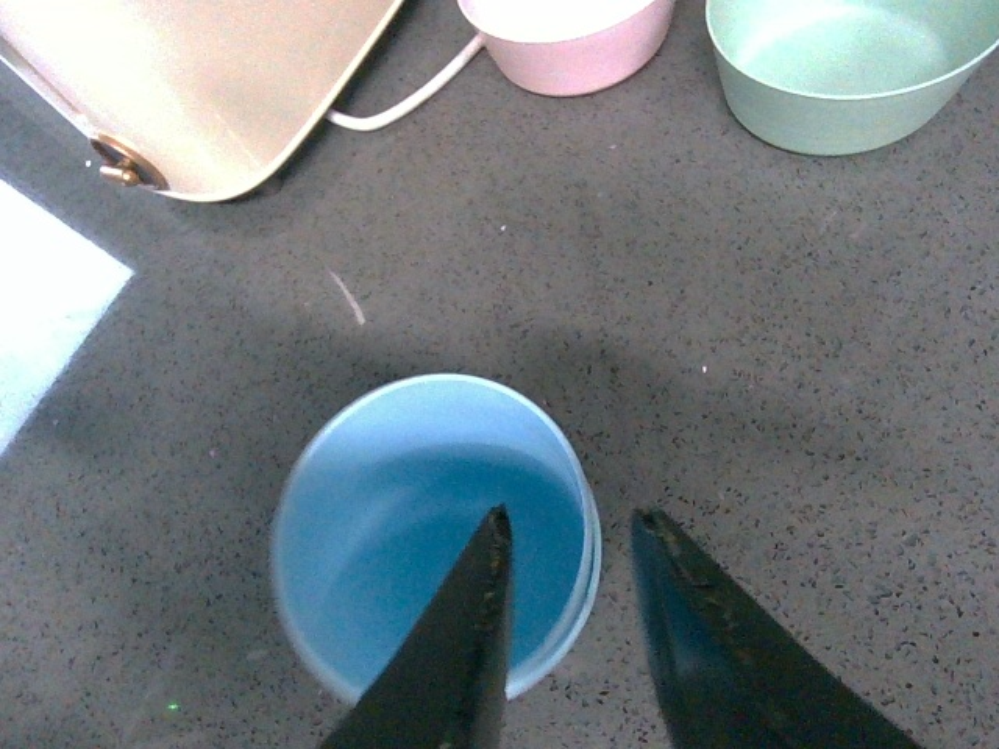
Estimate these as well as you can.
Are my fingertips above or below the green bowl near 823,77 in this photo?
Below.

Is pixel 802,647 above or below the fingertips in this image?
Below.

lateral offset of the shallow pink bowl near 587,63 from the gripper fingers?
Right by 3.4 cm.

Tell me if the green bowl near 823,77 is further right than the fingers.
Yes.

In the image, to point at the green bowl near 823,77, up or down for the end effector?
Up.

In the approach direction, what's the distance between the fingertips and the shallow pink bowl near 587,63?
26.3 cm.

